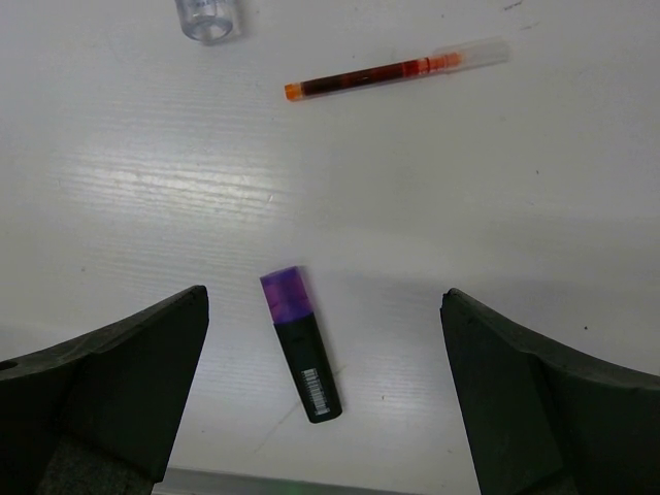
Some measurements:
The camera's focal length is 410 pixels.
(1) Please compare the point at column 527, row 413 and the point at column 224, row 327 and say which is nearer to the camera. Reply in plain English.
Solution: Comparing how far the point at column 527, row 413 and the point at column 224, row 327 are from the camera, the nearer is the point at column 527, row 413.
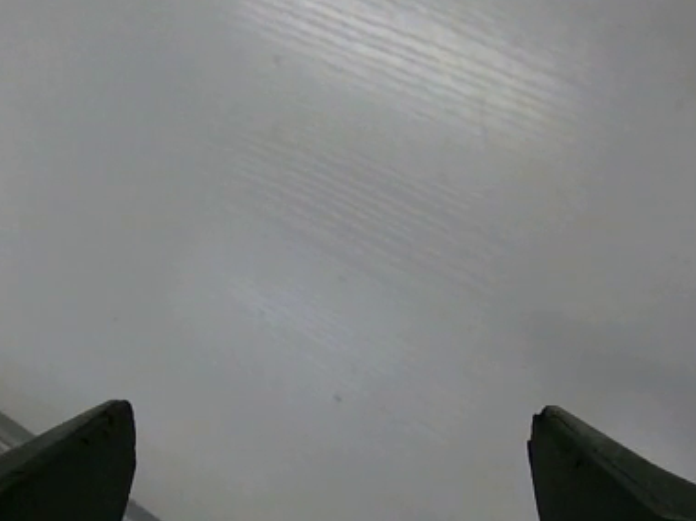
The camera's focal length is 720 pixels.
(2) Please compare the point at column 158, row 494 and the point at column 649, row 54 and say which is nearer to the camera. Reply in plain English.
Solution: Comparing how far the point at column 158, row 494 and the point at column 649, row 54 are from the camera, the nearer is the point at column 649, row 54.
